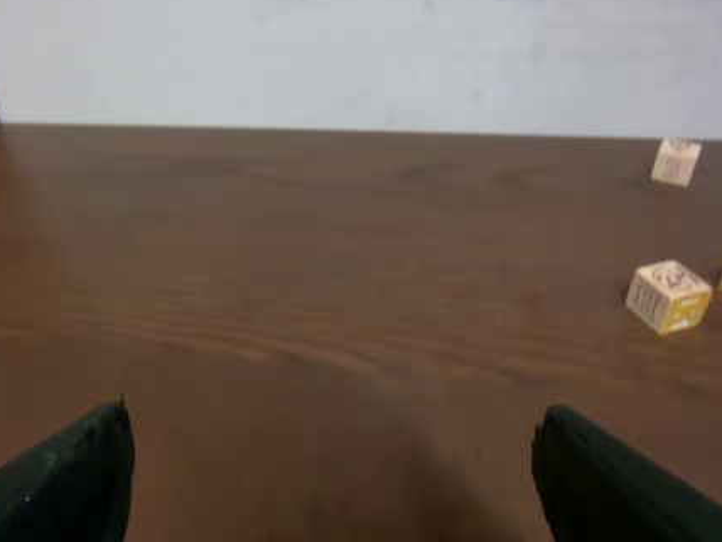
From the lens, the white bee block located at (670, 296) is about 316 millimeters away.
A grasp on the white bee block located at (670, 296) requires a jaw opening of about 47 millimeters.
